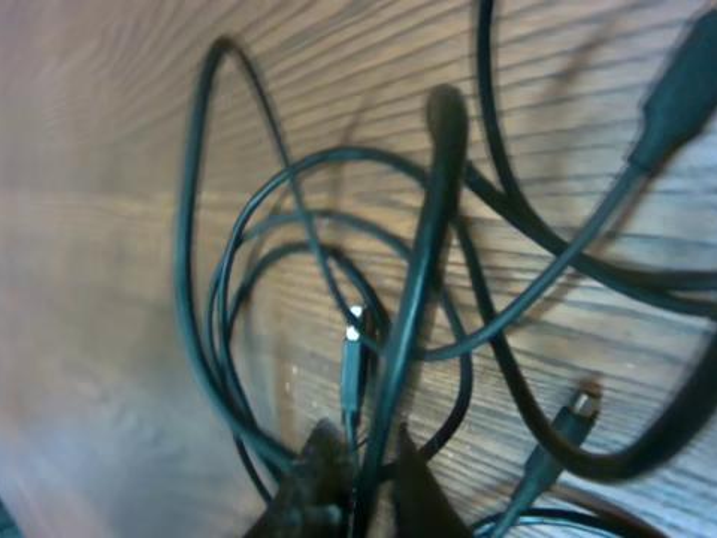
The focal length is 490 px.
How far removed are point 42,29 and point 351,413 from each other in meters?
0.479

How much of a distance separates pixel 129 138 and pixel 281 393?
220 mm

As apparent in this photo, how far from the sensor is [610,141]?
13.5 centimetres

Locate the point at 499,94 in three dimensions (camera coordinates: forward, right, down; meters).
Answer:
(0.157, 0.046, -0.057)

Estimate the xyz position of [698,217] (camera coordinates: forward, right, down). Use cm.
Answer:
(12.3, 8.8, -1.3)

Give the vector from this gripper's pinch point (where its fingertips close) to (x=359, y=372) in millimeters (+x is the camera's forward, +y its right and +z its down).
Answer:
(104, -2, 8)

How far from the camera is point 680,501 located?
0.129m

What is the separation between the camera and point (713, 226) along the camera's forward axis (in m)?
0.120

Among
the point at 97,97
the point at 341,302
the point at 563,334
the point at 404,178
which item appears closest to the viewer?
the point at 563,334

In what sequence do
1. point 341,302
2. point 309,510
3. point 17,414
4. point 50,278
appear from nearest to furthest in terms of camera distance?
point 309,510
point 341,302
point 50,278
point 17,414

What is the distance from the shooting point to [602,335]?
0.140 meters

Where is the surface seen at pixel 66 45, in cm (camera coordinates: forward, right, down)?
(41.6, -24.9, -19.1)

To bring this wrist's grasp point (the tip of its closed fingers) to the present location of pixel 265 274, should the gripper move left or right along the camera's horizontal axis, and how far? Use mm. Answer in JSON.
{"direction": "left", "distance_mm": 50}

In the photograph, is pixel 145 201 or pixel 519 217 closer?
pixel 519 217

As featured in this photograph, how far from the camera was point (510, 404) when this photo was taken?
0.161 meters

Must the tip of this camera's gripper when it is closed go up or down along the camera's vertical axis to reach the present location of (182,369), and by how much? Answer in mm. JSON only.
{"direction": "down", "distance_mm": 30}

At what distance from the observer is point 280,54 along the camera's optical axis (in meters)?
0.229

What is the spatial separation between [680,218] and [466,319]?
0.072 m

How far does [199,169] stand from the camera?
283 mm

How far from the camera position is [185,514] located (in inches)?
12.72

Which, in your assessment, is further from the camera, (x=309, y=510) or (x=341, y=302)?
(x=341, y=302)

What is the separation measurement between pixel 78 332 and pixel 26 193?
19.0 cm

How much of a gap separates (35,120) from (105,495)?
0.364 metres

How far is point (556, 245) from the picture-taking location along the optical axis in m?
0.144

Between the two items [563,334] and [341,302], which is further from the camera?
[341,302]

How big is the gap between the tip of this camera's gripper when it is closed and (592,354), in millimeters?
83

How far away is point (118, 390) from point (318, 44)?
12.23 inches
